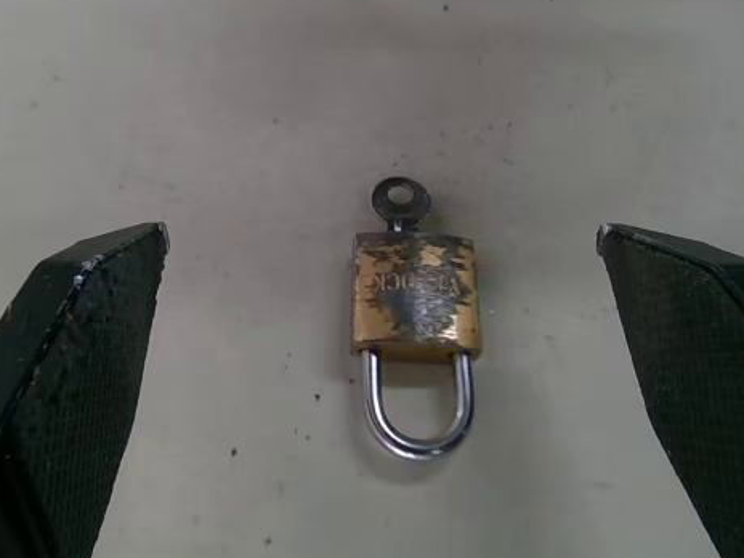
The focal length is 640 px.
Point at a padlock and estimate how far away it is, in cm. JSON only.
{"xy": [414, 278], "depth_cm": 11.6}
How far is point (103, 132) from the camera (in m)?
0.140
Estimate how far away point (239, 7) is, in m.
0.162
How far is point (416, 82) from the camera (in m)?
0.151
